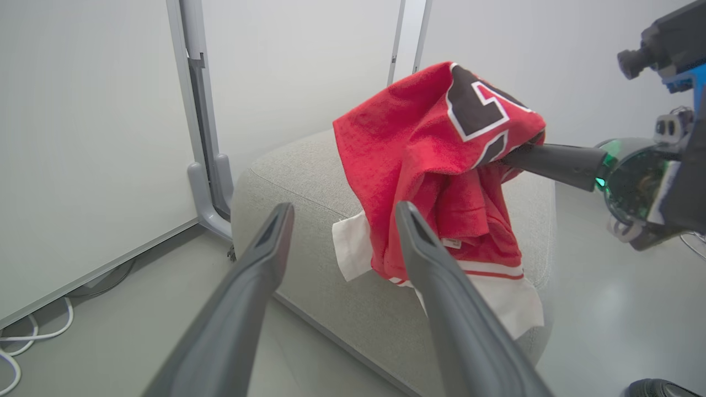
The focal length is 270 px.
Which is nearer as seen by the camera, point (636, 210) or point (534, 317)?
point (636, 210)

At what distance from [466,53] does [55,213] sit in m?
1.461

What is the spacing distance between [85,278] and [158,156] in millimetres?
310

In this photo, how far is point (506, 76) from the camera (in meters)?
1.154

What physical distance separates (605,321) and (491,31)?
1.116 metres

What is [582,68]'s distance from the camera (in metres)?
0.997

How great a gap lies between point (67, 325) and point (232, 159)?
1.734 feet

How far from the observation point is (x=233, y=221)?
0.537 meters

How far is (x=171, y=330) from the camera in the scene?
0.561 meters

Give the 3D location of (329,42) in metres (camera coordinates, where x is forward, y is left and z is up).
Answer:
(0.963, 0.087, 0.533)

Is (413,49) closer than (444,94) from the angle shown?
No

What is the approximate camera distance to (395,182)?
0.582 ft

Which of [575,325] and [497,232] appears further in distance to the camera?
[575,325]

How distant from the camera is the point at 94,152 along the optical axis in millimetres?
503

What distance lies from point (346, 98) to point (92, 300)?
42.07 inches

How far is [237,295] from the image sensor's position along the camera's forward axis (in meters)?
0.066

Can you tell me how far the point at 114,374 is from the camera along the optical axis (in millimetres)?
472

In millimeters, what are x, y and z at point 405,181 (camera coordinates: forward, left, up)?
(154, -30, 5)

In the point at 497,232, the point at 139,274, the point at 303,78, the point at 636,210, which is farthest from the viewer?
the point at 303,78

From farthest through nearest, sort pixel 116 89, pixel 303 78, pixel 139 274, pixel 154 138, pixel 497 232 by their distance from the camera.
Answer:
1. pixel 303 78
2. pixel 139 274
3. pixel 154 138
4. pixel 116 89
5. pixel 497 232

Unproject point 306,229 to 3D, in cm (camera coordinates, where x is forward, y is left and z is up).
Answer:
(41.6, 7.1, -6.2)

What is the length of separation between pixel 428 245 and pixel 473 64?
4.518 ft

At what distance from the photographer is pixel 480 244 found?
0.207 meters
